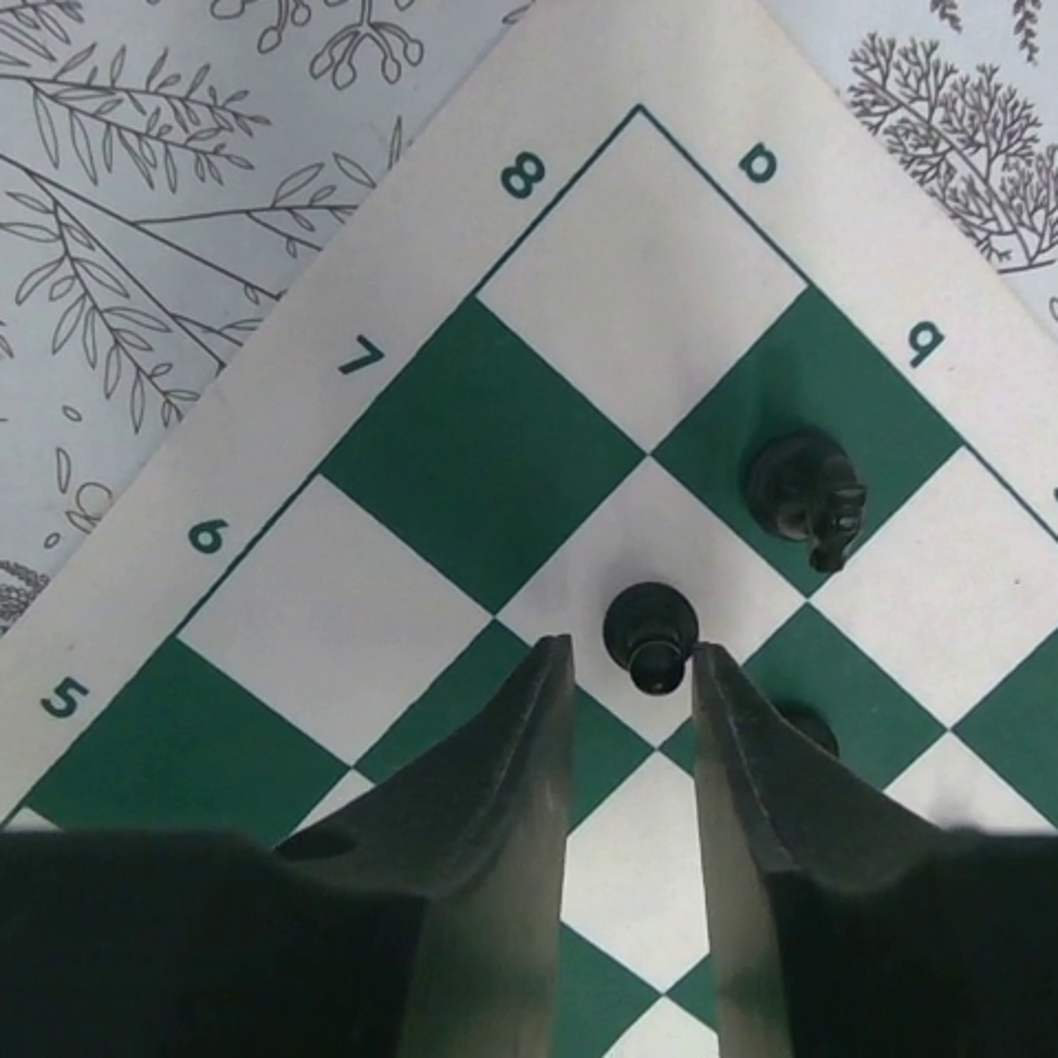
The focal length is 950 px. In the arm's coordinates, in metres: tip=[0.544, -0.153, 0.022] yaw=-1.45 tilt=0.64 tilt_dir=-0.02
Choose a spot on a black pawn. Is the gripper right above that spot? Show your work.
Black pawn: pixel (649, 629)
Where the gripper would land: (637, 657)
Offset right in the image ≈ 0.002 m
Offset up in the image ≈ 0.004 m
Image right, in the arm's axes = (cos(yaw), sin(yaw)) = (cos(-1.45), sin(-1.45)) = (0.121, -0.993)
Image up, in the arm's axes = (-sin(yaw), cos(yaw)) = (0.993, 0.121)
Move = offset right · image right + offset up · image up = 0.002 · (0.121, -0.993) + 0.004 · (0.993, 0.121) = (0.004, -0.002) m
New position = tip + move = (0.544, -0.153) + (0.004, -0.002) = (0.548, -0.155) m
Length of the move = √(0.004² + (-0.002)²) = 0.004 m
Lined up (within 0.02 m)? 0.004 < 0.02, so yes
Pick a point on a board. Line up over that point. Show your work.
Board: pixel (616, 296)
Where the gripper would land: (637, 657)
Offset right in the image ≈ -0.002 m
Offset up in the image ≈ 0.056 m
Image right, in the arm's axes = (cos(yaw), sin(yaw)) = (cos(-1.45), sin(-1.45)) = (0.121, -0.993)
Image up, in the arm's axes = (-sin(yaw), cos(yaw)) = (0.993, 0.121)
Move = offset right · image right + offset up · image up = -0.002 · (0.121, -0.993) + 0.056 · (0.993, 0.121) = (0.055, 0.009) m
New position = tip + move = (0.544, -0.153) + (0.055, 0.009) = (0.599, -0.144) m
Length of the move = √(0.055² + 0.009²) = 0.056 m
Lined up before the move (within 0.02 m)? 0.056 ≥ 0.02, so no
